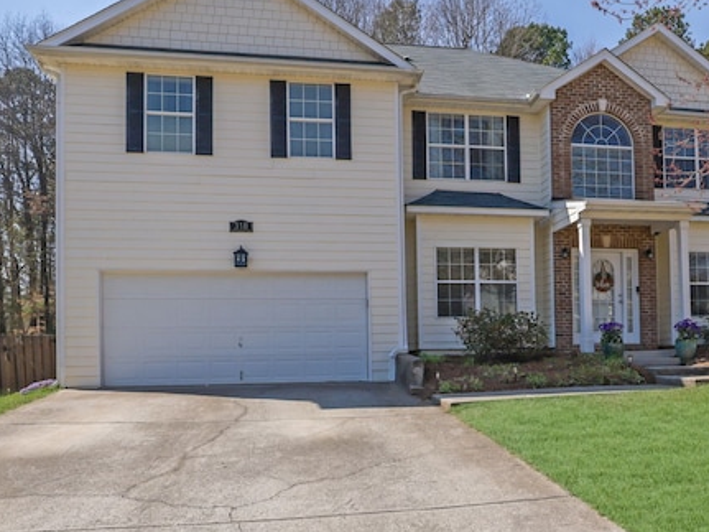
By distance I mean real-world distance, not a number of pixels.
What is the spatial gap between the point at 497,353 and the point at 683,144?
5.87 m

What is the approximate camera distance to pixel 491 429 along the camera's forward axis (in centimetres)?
817

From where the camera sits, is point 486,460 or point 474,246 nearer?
point 486,460

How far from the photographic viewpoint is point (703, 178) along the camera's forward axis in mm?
15604

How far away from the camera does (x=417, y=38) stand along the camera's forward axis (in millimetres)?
31357

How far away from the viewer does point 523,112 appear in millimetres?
15241

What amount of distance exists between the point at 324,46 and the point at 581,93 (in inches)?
221

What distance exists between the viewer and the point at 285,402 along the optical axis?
1096 cm

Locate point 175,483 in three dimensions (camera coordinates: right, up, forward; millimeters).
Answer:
(-1580, -1926, 6591)

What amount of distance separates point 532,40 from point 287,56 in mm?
19515

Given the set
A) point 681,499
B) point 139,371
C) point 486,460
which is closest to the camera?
point 681,499

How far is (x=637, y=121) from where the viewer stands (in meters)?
15.2

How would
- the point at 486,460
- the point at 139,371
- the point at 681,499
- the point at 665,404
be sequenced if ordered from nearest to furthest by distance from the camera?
the point at 681,499
the point at 486,460
the point at 665,404
the point at 139,371

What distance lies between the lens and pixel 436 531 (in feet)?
16.7

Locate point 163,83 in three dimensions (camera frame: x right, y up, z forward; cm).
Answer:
(-347, 335, 1337)

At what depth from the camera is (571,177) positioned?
15.0 metres

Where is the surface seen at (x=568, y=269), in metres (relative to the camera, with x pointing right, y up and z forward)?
(4.49, -0.07, 14.76)

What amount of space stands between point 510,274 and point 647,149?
4.33 metres

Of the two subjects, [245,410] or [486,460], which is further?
[245,410]

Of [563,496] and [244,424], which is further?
[244,424]

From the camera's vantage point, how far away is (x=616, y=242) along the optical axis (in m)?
15.2

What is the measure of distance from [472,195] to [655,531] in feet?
34.5

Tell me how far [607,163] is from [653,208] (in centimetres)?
178
